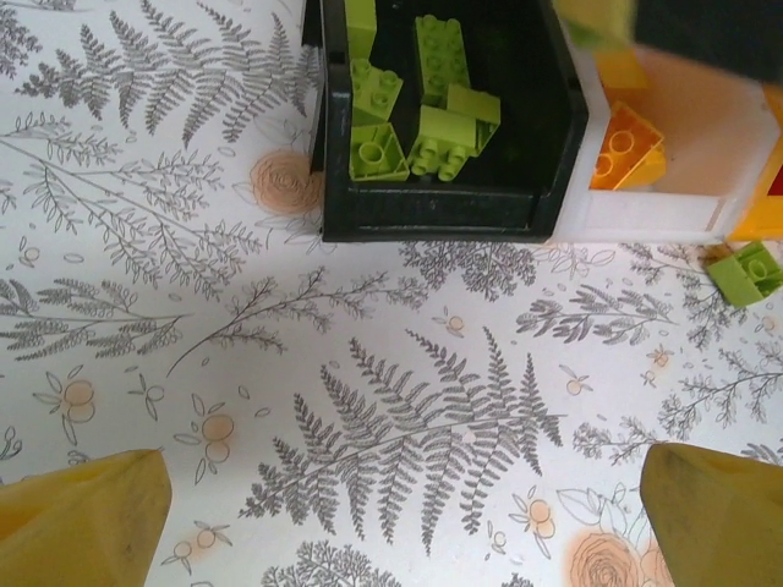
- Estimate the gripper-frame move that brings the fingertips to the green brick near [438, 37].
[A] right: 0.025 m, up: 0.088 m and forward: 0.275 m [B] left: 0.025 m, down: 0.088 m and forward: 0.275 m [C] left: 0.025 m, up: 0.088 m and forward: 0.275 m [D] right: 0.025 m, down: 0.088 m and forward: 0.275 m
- [A] right: 0.025 m, up: 0.088 m and forward: 0.275 m
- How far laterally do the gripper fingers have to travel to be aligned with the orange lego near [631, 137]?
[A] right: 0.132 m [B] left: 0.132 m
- [A] right: 0.132 m
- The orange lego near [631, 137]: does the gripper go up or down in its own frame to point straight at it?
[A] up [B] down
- [A] up
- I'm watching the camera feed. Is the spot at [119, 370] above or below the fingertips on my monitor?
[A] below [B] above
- [B] above
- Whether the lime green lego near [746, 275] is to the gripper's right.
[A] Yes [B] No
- [A] Yes
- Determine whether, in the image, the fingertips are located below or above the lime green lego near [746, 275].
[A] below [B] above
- [A] below
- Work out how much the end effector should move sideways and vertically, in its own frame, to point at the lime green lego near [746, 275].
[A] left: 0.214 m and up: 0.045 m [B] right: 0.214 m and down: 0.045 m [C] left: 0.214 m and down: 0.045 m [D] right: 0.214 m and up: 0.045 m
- [B] right: 0.214 m and down: 0.045 m
